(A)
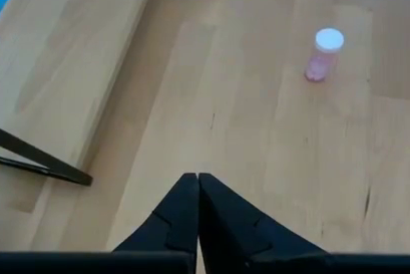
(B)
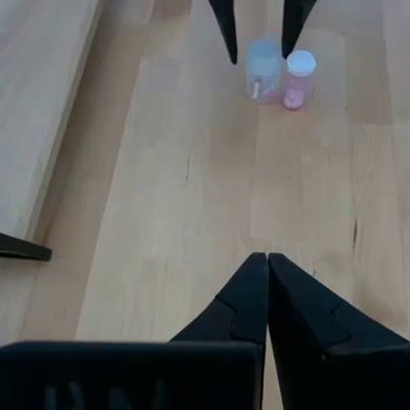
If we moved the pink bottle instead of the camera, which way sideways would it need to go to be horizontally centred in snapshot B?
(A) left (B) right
A

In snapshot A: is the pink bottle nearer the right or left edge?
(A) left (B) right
B

